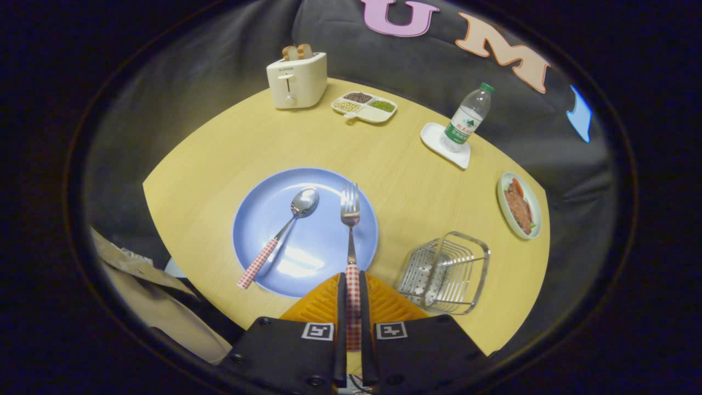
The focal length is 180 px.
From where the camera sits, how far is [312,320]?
0.08m

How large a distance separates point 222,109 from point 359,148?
644 mm

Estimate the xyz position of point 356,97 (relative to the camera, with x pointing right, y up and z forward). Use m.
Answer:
(0.004, 0.354, 0.431)

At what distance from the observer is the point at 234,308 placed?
0.624 feet

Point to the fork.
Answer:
(351, 230)

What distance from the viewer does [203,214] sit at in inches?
10.05

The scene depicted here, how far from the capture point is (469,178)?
0.35 meters

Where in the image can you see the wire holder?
[445,272]

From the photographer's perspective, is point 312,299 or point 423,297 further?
point 423,297

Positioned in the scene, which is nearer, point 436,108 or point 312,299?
point 312,299

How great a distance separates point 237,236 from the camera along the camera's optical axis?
0.22 m

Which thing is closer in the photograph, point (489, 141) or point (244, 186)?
point (244, 186)

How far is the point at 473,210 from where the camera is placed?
12.23 inches

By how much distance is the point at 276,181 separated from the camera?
10.50 inches

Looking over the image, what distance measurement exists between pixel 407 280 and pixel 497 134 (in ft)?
2.10

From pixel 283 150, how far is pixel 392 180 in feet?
0.76

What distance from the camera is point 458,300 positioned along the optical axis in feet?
0.73

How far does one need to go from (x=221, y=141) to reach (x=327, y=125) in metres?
0.28

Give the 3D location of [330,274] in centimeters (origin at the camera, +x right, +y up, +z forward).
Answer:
(-3.3, -11.0, 22.8)
